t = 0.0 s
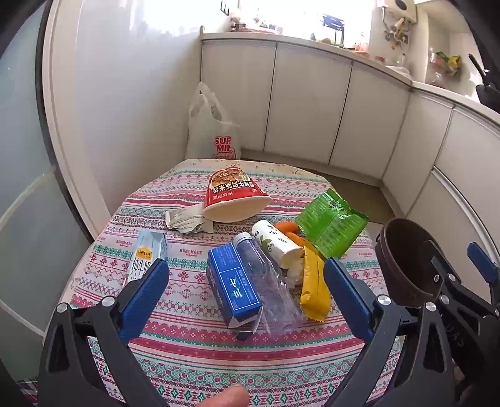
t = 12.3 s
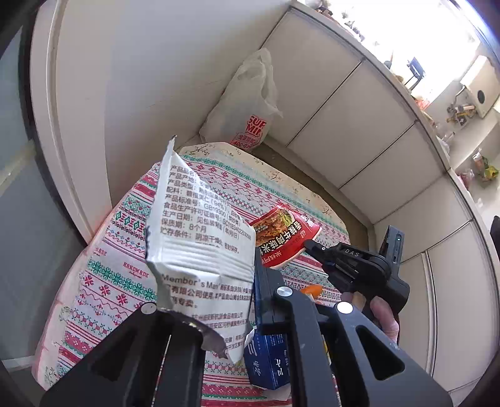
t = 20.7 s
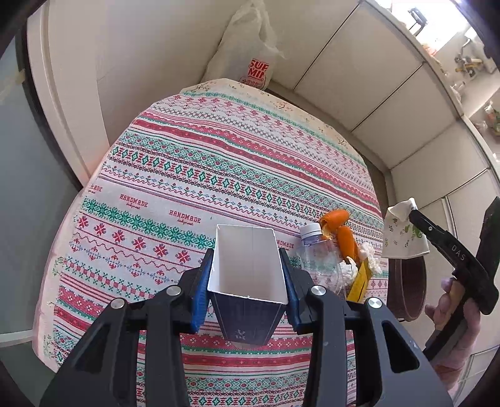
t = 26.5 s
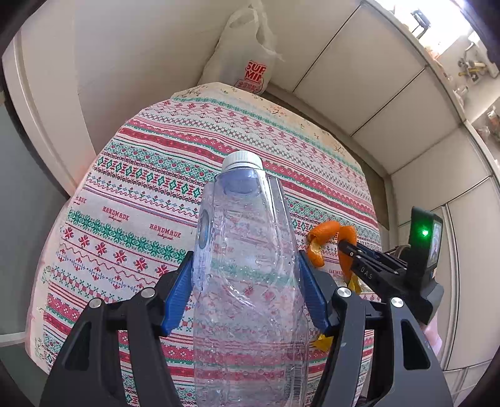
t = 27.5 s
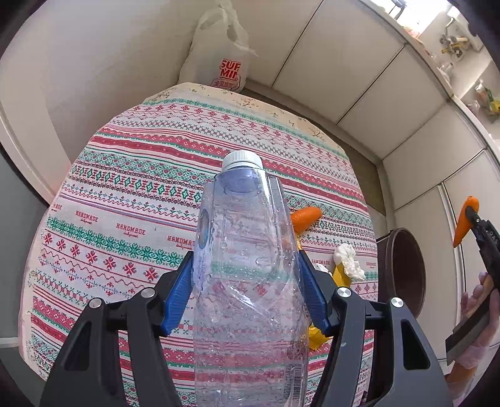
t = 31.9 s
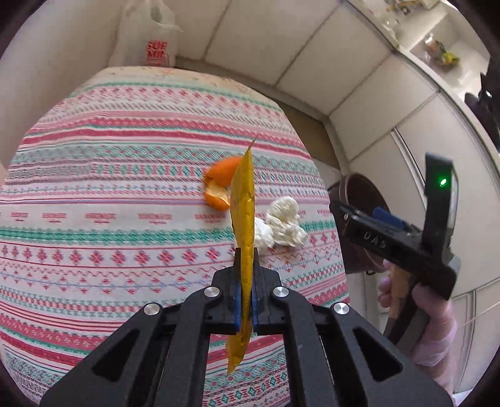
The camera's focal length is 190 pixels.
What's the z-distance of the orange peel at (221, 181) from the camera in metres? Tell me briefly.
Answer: Somewhere near 0.263 meters.
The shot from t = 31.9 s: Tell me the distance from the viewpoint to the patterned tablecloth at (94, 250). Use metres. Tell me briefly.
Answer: 0.166 meters or so.
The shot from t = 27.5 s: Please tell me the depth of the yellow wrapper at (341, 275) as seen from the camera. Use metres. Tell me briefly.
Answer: The yellow wrapper at (341, 275) sits about 0.253 meters away.
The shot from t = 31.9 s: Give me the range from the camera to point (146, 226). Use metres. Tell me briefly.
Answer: The camera is 0.208 meters from point (146, 226).
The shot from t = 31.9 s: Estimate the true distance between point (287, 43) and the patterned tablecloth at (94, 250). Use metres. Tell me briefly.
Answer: Just about 1.025 meters.
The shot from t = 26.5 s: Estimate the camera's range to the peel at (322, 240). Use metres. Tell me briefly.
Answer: Roughly 0.302 meters.
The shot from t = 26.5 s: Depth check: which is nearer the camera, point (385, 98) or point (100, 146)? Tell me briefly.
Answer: Point (100, 146), I think.
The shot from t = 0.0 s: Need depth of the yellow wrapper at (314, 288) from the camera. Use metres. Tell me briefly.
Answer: 0.258 meters.
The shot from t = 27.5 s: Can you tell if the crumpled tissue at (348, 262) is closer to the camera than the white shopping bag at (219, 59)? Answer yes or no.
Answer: Yes
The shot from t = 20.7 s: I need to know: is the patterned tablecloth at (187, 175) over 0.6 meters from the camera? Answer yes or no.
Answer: No
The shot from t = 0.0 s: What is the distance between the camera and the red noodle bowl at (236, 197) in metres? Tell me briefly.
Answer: The depth is 0.369 meters.
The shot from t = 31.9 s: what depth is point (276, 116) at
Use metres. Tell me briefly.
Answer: 0.429 meters, roughly.
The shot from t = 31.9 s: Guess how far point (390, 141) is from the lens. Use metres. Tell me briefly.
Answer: The camera is 0.654 meters from point (390, 141).
